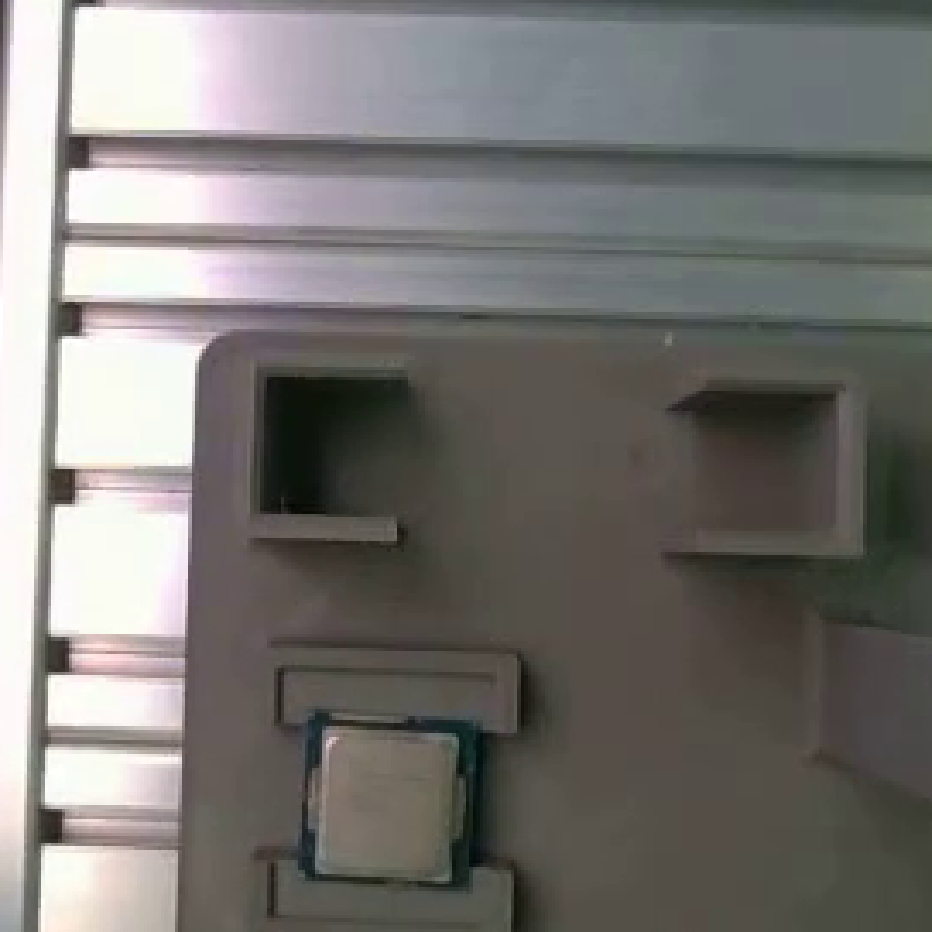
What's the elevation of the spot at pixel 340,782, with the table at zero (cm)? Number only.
1.5
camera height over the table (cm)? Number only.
31.5
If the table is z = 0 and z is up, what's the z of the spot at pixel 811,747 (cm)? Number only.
0.0
